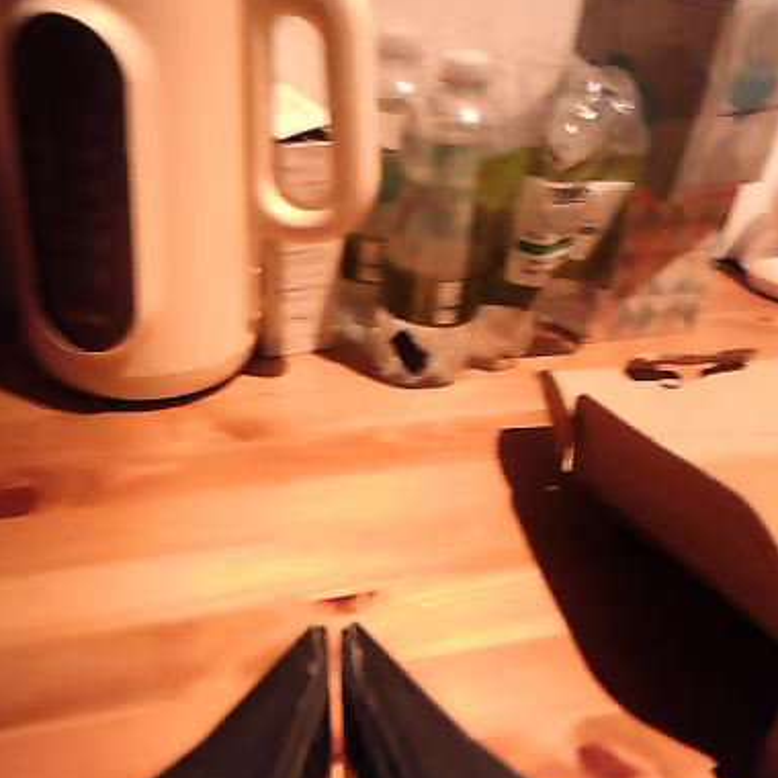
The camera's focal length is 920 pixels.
Prompt: After exchanging the two side halves of this picture, would the left half contain the part of the box at pixel [744, 467]?
Response: yes

Prompt: Sweeping sideways from the photo's centre, which direction gets you to the box at pixel [744, 467] before you hit the edge, left or right?
Response: right

